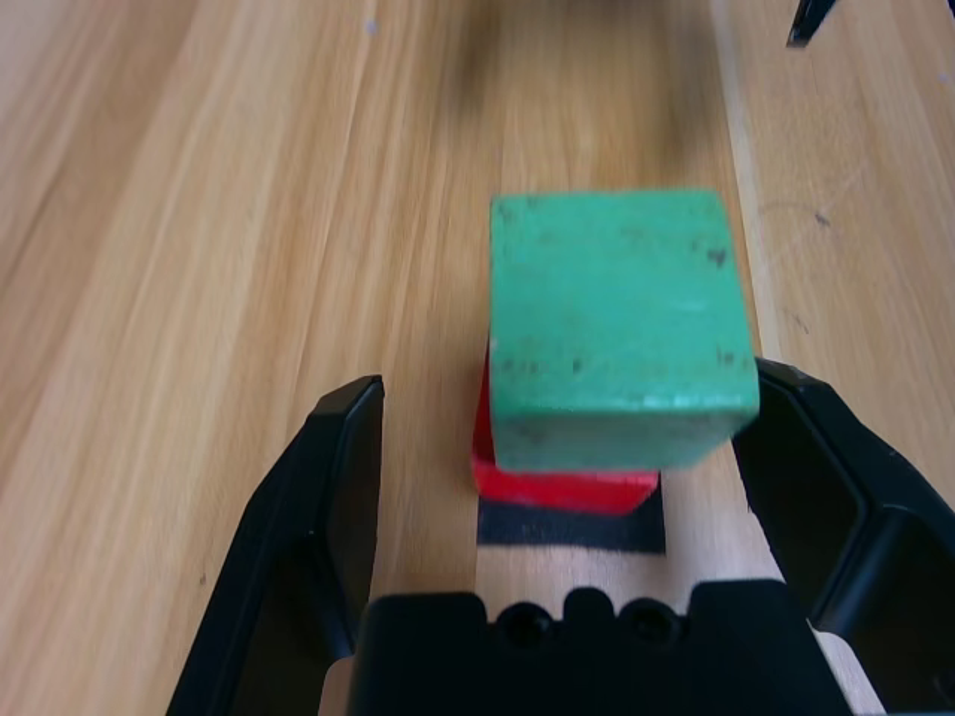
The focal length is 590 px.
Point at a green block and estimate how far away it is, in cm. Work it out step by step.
Location: (615, 321)
Edge pixels: (488, 332), (751, 332)
Size in the image = 751 - 488 = 263 px
Real size: about 4.0 cm
Distance = focal length * real size / size in the image = 590 * 4.0 / 263 = 9.0 cm
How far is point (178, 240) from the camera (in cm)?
19.9
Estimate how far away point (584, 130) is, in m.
0.214
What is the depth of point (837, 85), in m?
0.216
